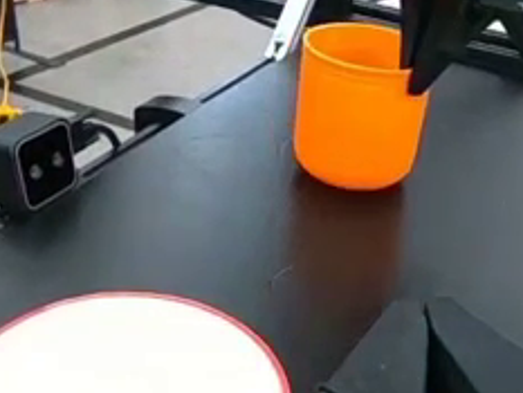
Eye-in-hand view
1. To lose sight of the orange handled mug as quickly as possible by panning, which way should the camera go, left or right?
left
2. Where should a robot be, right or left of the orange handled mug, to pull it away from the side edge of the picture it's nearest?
left
